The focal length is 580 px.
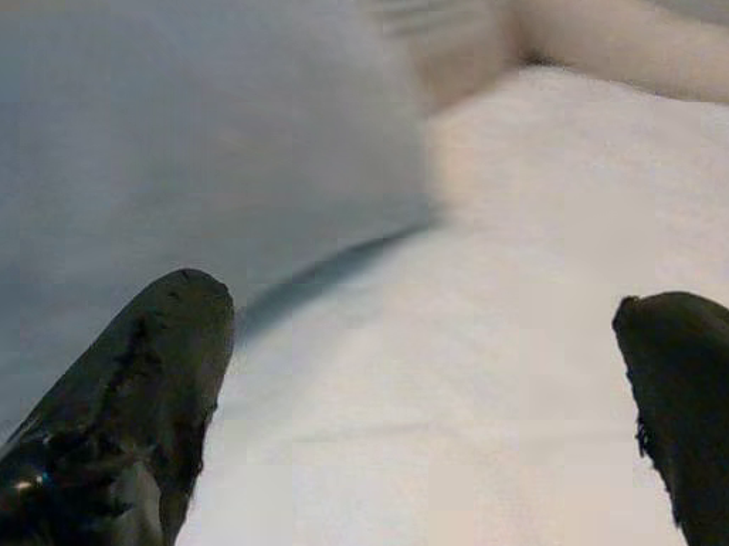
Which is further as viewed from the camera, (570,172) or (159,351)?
(570,172)

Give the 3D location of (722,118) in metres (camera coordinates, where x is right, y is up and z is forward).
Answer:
(0.515, 0.222, 0.801)

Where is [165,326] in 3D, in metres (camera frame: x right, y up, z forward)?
(-0.026, -0.007, 0.078)

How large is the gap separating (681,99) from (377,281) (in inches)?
27.65

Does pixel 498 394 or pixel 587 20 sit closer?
pixel 498 394

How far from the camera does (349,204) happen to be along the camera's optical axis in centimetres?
38.3

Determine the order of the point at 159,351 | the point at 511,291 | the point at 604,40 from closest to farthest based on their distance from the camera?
the point at 159,351, the point at 511,291, the point at 604,40

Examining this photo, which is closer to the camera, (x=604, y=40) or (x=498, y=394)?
(x=498, y=394)

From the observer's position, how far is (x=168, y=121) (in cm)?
26.8

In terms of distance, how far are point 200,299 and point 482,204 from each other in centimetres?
44.3

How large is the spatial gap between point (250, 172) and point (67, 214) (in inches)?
3.80

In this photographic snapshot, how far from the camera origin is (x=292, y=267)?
0.355 m

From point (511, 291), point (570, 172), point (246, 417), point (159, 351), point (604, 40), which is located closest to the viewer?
point (159, 351)

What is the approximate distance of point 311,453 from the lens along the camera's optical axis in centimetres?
27.9

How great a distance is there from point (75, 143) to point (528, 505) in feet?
0.824

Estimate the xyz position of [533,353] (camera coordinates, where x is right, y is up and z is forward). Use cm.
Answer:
(10.3, -4.9, 34.9)

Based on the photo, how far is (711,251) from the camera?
1.562 ft

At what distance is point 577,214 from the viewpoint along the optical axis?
0.510 m

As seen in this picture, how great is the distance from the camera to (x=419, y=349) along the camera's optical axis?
1.128ft

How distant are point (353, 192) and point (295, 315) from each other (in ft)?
0.295

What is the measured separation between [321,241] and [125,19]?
0.540 feet

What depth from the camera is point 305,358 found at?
33.2 centimetres

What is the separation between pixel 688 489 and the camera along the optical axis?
0.263ft
